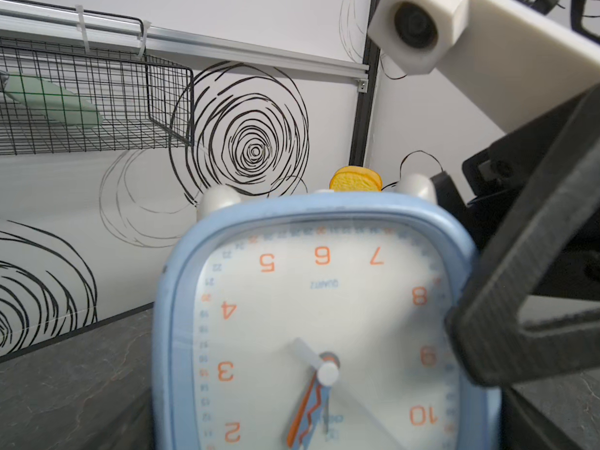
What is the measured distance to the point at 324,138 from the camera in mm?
810

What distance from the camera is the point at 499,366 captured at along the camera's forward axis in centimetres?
7.0

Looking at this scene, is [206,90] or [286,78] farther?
[286,78]

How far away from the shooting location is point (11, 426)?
0.42 metres

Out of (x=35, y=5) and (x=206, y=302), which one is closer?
(x=206, y=302)

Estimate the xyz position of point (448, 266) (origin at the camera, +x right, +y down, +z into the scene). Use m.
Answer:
(0.040, 0.010, 0.085)

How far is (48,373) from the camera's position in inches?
19.18

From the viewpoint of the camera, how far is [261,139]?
70.4 cm

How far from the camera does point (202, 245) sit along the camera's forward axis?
87 mm

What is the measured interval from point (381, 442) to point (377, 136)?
82.3 centimetres

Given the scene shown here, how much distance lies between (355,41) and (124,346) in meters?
0.74

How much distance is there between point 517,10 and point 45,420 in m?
0.57

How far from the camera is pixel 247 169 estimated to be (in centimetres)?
70.9

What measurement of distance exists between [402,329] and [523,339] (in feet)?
0.09

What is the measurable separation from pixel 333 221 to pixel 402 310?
0.03 m

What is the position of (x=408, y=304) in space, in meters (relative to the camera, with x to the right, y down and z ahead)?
(0.029, 0.020, 0.086)

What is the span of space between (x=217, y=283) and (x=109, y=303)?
0.62 m

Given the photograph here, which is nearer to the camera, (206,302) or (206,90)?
(206,302)

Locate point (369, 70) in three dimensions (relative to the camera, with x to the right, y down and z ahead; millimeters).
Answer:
(175, -363, 793)

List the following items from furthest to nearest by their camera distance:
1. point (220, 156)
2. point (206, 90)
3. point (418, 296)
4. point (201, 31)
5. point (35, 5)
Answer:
point (220, 156)
point (206, 90)
point (201, 31)
point (35, 5)
point (418, 296)

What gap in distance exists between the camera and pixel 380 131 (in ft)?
2.73

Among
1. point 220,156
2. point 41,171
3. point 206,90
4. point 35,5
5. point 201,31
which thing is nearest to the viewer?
point 35,5

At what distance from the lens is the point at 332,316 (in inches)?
3.42
